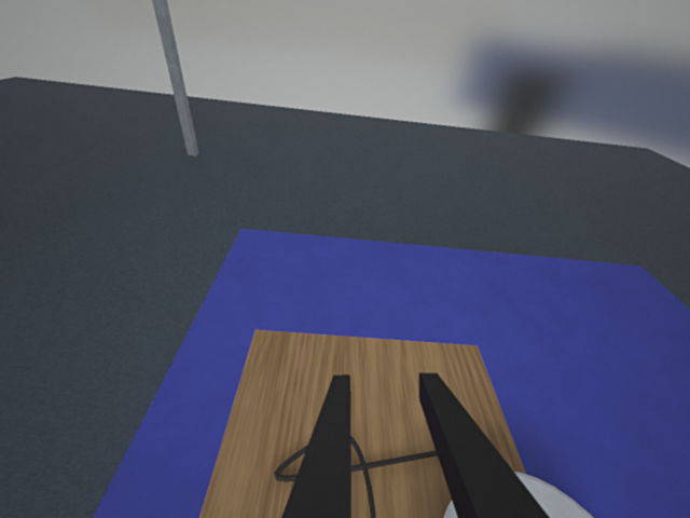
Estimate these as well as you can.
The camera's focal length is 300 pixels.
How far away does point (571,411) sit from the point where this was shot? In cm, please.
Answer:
About 41.6 cm.
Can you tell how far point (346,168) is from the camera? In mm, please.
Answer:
2806 mm from the camera.
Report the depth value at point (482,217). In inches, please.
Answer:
Its depth is about 92.4 in.
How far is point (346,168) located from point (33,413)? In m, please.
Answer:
Around 2.485 m.
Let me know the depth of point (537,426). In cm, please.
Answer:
Roughly 39.6 cm.
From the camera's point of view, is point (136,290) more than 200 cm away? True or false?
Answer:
false
